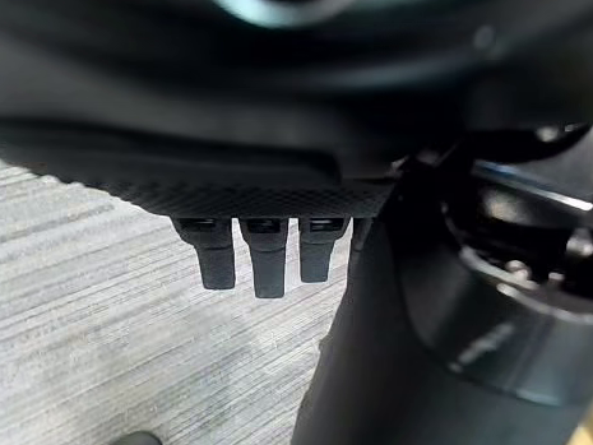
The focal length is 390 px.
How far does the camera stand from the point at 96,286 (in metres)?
0.51

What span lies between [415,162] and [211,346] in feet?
1.69

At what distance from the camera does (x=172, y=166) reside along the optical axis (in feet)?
0.21

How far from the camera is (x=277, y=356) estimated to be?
21.63 inches

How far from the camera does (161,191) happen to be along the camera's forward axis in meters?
0.08

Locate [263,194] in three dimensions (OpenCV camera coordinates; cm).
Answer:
(-0.7, -0.6, 8.4)

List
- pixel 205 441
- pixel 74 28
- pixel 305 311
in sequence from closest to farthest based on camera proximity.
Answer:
pixel 74 28, pixel 205 441, pixel 305 311

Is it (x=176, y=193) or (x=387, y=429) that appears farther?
(x=176, y=193)

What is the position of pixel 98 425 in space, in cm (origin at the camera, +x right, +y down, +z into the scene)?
(-23.9, 24.6, 45.5)

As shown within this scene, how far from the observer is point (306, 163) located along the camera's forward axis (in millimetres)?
64

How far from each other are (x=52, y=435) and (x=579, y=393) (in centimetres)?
55.3

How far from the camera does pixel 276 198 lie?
8.5 cm

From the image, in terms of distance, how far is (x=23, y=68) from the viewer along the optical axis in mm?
51

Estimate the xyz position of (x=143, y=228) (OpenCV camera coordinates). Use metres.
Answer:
(-0.217, 0.011, 0.558)

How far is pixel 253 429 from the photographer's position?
0.50m

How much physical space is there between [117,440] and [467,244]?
1.602ft

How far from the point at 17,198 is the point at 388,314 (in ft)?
1.96

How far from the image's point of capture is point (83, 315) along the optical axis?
1.621 feet

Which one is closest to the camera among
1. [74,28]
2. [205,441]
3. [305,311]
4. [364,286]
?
[74,28]

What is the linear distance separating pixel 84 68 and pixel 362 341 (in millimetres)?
56

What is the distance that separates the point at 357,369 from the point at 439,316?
0.061 ft

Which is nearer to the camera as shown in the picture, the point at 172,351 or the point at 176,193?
the point at 176,193
